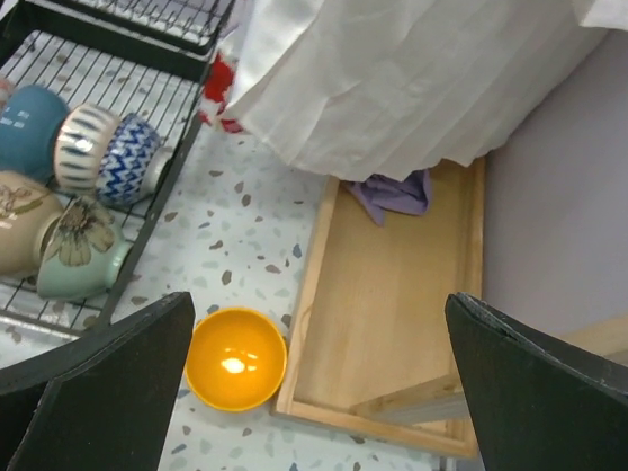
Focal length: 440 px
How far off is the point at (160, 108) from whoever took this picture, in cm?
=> I'd estimate 66.5 centimetres.
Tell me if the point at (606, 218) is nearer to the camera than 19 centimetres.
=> no
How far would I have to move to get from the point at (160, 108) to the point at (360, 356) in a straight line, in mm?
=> Around 460 millimetres.
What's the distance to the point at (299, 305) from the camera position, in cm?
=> I'd say 52.6 centimetres.
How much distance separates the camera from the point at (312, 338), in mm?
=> Depth: 558 millimetres.
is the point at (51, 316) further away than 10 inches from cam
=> yes
